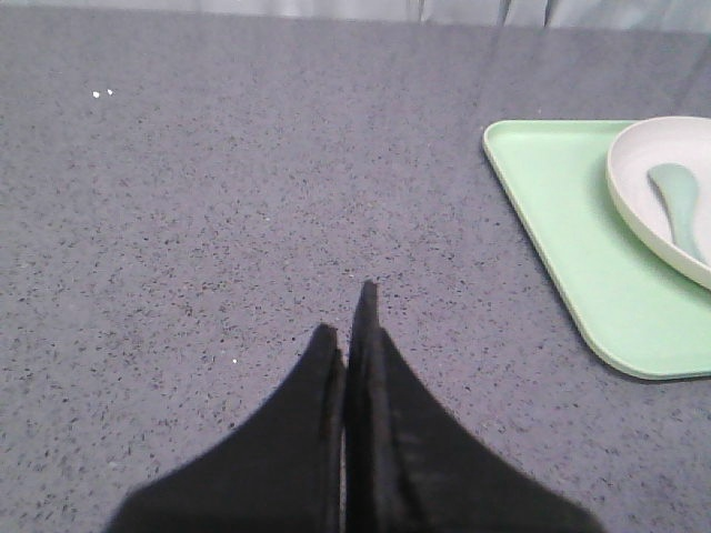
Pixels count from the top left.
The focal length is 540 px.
(1) is pixel <480, 257> further away than 200 millimeters from cam
True or false?
Solution: True.
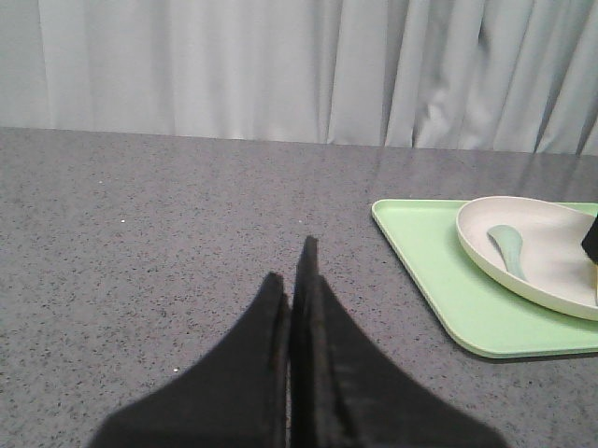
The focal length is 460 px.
(2) is pixel <170, 147> further away than 400 millimeters from cam
True or false?
Solution: True.
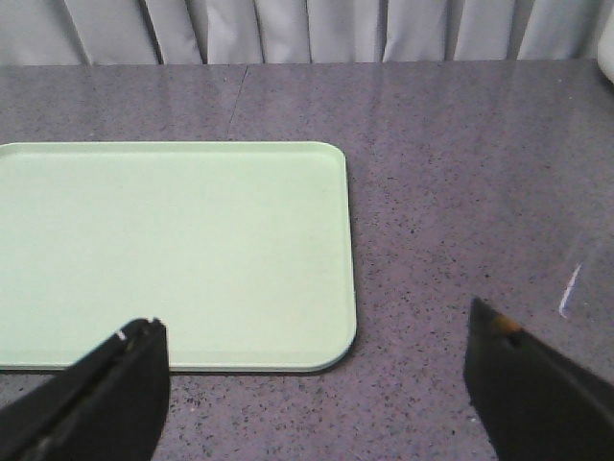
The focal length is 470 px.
(3) is pixel <290, 386> further away than 200 millimeters from cam
True or false?
Solution: True.
